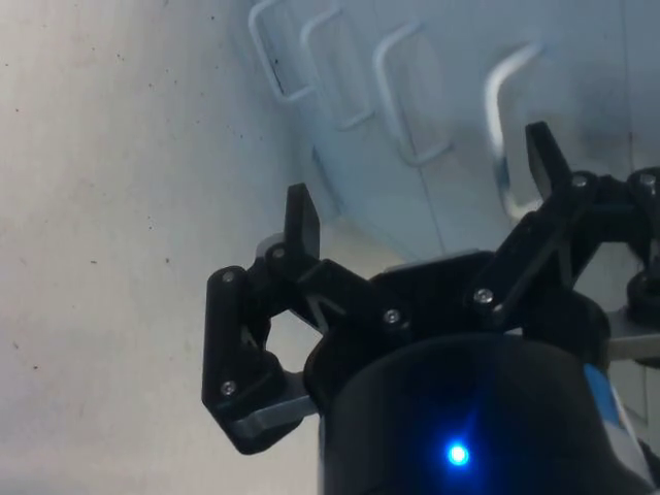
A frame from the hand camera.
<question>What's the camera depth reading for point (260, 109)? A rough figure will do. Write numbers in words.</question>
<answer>nineteen inches</answer>
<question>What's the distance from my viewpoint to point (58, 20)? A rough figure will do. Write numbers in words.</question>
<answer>sixteen inches</answer>
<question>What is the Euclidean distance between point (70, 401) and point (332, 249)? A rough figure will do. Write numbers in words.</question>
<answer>ten inches</answer>
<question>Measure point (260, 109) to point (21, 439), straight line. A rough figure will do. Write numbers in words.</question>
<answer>thirteen inches</answer>
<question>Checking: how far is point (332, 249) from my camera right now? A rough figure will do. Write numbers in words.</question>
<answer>twenty-three inches</answer>
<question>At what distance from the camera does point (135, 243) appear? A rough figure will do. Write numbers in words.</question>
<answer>nineteen inches</answer>
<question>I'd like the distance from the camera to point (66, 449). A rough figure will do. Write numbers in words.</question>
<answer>twenty-one inches</answer>
